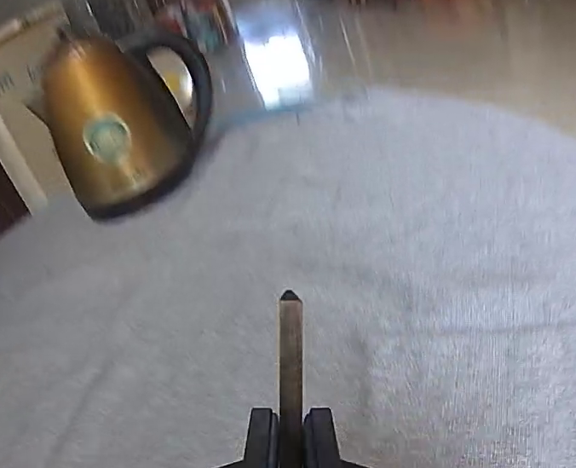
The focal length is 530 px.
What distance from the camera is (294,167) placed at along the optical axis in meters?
0.571

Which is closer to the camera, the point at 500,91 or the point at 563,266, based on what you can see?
the point at 563,266

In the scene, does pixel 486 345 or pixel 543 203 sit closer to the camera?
pixel 486 345

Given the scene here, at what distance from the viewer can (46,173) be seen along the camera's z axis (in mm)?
1789

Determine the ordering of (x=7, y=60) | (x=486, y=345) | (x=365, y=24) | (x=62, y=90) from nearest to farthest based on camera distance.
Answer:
(x=486, y=345)
(x=62, y=90)
(x=7, y=60)
(x=365, y=24)

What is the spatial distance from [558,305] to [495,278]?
5.2 cm

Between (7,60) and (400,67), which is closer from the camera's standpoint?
(7,60)

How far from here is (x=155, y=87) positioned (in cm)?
59.0

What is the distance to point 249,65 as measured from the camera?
10.513 feet

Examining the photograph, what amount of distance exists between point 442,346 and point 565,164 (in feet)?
0.786

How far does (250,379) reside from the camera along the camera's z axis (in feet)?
1.125

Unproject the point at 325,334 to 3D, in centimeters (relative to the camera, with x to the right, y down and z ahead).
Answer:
(2.6, 6.9, 35.7)

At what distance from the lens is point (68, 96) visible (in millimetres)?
543

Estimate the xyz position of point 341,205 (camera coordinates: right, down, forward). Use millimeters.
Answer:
(49, -26, 482)

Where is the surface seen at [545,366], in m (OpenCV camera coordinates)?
(0.154, 0.076, 0.277)

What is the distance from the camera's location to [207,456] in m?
0.300

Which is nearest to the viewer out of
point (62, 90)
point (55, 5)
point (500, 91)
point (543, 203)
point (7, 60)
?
point (543, 203)

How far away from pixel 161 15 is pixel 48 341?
3.990m

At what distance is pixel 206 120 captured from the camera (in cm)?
64.6

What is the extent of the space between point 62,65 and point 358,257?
0.396 meters

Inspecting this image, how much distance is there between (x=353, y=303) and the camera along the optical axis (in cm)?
37.2

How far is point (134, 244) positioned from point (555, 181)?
1.393ft

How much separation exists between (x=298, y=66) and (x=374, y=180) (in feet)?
8.342
